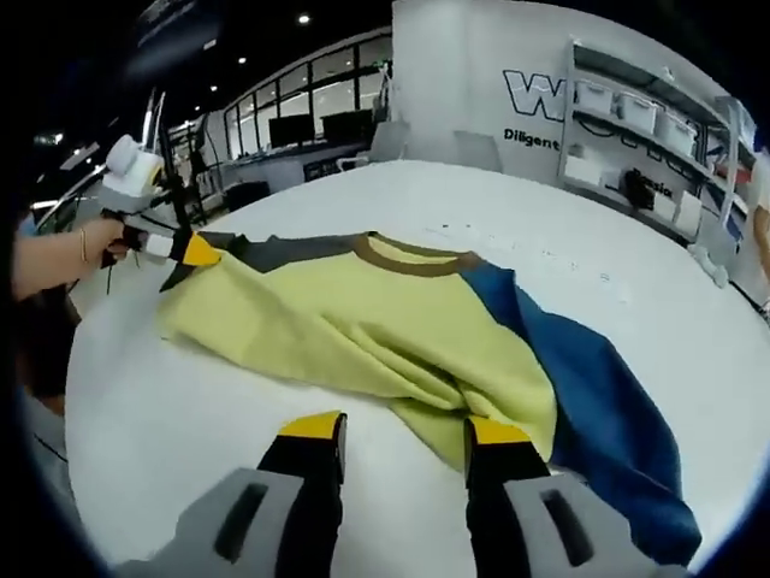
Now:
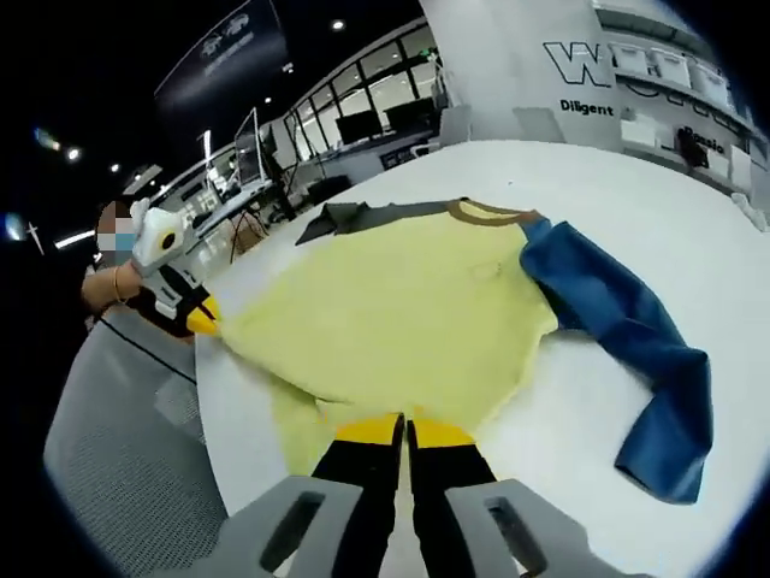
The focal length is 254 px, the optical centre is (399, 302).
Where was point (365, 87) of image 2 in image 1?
[309, 90]
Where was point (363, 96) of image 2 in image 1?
[305, 100]
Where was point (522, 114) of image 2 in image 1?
[462, 139]
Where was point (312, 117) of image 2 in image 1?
[251, 114]
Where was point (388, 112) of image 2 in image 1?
[324, 119]
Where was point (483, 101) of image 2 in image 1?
[423, 120]
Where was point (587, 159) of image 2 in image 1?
[539, 197]
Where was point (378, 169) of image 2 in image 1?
[299, 179]
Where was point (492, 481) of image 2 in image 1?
on the gripper
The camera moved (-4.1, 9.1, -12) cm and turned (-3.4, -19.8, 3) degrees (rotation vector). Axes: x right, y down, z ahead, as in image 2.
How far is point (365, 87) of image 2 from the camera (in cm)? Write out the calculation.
Match in image 1: (309, 90)
Lens distortion: too large to triangulate
Estimated depth ≈ 315.8 cm
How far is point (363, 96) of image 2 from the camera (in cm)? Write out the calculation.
Match in image 1: (305, 100)
Lens distortion: too large to triangulate
Estimated depth ≈ 333.9 cm
